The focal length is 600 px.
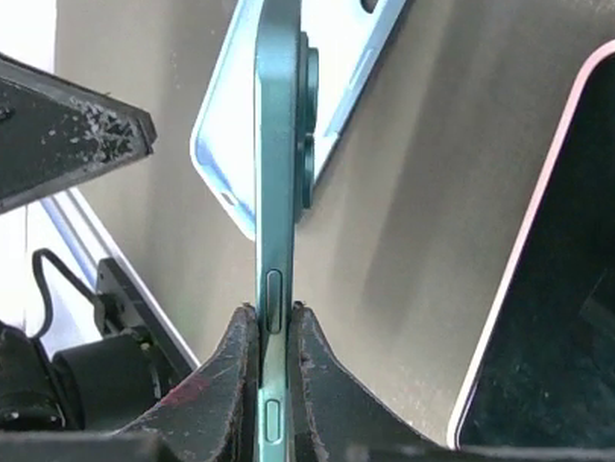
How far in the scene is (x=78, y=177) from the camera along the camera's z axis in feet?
0.511

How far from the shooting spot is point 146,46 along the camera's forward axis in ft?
1.221

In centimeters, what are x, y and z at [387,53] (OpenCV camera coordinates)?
(3.0, -6.6, 22.3)

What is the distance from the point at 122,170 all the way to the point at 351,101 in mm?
248

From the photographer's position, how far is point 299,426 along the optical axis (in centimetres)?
7.9

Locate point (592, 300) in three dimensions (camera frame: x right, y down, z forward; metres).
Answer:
(0.079, 0.019, 0.165)

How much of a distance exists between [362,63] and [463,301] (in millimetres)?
97

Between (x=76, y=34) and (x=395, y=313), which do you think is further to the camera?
(x=76, y=34)

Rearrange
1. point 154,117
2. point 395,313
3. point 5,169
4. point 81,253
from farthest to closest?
1. point 81,253
2. point 154,117
3. point 395,313
4. point 5,169

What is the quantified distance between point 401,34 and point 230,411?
0.559 feet

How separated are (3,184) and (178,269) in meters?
0.236

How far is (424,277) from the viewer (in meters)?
0.225

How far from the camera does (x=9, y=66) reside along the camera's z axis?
0.148 meters

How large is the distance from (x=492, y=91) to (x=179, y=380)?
0.279 metres

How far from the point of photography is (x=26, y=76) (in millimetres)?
149

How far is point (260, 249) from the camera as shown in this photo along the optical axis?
0.384 feet

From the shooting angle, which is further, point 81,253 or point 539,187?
point 81,253

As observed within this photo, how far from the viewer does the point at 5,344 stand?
13.60 inches

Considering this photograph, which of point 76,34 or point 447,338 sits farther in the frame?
point 76,34

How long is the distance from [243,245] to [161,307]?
125 mm

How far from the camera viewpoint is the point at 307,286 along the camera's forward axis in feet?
0.922

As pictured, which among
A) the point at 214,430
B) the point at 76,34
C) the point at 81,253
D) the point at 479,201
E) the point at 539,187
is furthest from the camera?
the point at 81,253

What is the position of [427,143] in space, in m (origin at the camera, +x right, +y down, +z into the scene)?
(0.043, -0.031, 0.215)
